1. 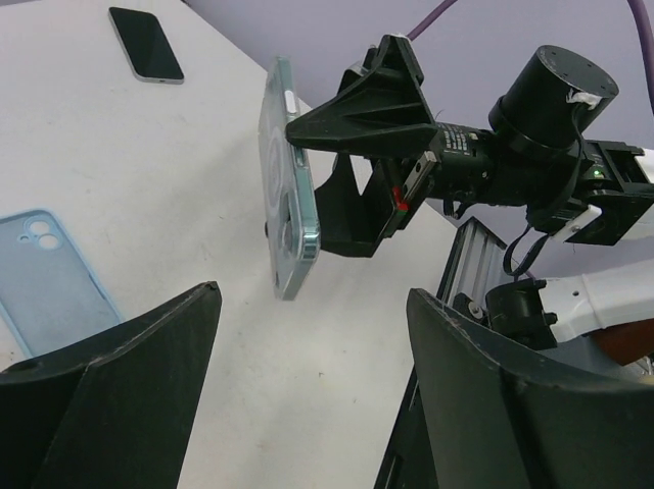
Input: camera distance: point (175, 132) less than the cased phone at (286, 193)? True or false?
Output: false
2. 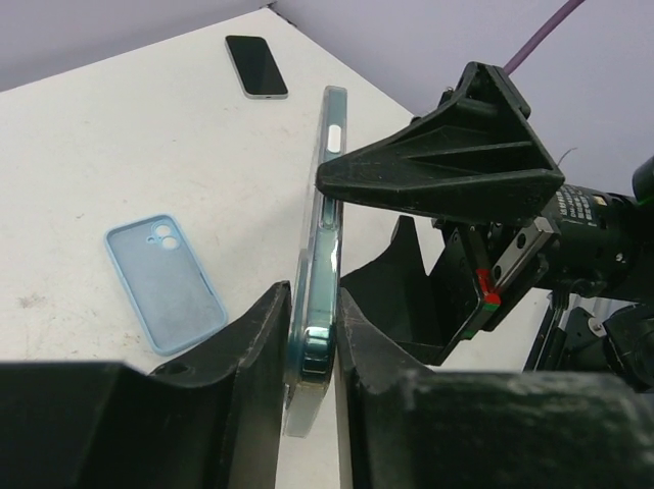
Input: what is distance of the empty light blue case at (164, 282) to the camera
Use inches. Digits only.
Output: 16.3
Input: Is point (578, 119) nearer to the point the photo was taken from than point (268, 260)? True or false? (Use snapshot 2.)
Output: false
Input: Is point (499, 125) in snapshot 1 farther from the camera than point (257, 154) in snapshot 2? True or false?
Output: false
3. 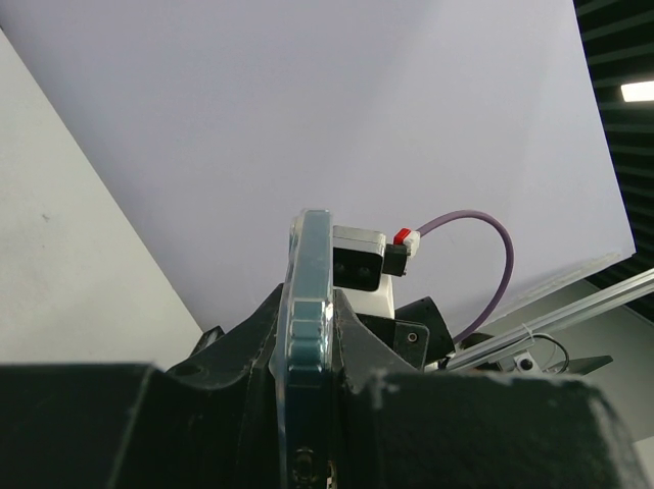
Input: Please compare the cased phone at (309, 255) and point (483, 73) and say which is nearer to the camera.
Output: cased phone at (309, 255)
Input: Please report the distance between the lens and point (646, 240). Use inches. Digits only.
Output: 110.9
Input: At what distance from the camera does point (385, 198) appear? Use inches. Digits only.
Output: 32.8
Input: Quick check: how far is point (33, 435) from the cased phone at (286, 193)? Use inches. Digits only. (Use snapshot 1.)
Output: 6.5
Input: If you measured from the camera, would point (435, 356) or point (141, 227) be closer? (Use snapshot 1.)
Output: point (435, 356)
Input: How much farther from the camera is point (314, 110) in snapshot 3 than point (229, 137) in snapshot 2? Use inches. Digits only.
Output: 8.6
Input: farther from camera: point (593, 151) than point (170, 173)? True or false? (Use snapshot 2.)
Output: true
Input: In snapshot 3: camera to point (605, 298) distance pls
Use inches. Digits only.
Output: 31.7
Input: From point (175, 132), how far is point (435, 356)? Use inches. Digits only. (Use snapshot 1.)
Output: 20.2
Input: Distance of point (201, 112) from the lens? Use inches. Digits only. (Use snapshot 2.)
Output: 22.1
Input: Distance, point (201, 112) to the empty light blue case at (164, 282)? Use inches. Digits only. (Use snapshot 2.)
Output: 10.6
